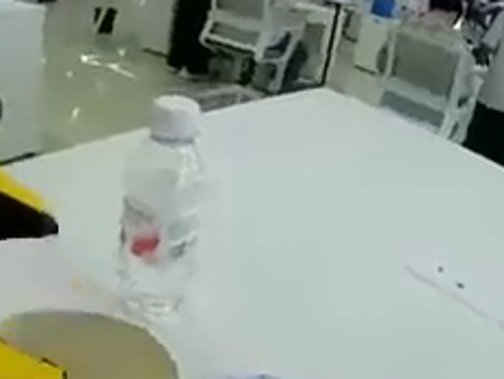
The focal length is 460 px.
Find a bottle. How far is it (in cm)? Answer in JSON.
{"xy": [163, 180], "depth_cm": 31.1}
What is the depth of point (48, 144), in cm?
246.6
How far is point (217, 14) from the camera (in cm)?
288.5
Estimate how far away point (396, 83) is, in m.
2.286
